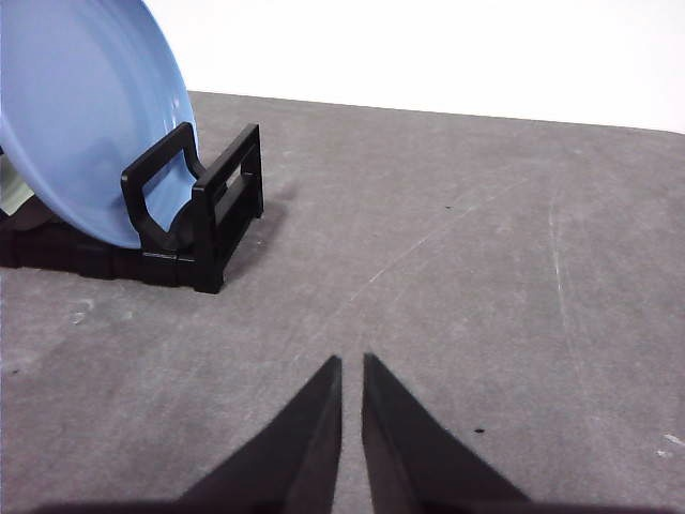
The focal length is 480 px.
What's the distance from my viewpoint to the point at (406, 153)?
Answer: about 55.7 cm
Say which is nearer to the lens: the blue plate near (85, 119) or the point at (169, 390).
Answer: the point at (169, 390)
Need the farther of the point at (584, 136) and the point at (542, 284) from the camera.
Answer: the point at (584, 136)
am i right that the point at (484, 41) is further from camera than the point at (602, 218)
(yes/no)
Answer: yes
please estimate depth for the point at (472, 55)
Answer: about 64.8 cm
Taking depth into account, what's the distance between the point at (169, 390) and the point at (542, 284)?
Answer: about 26.2 cm
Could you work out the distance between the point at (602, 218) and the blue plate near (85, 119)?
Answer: about 43.4 cm
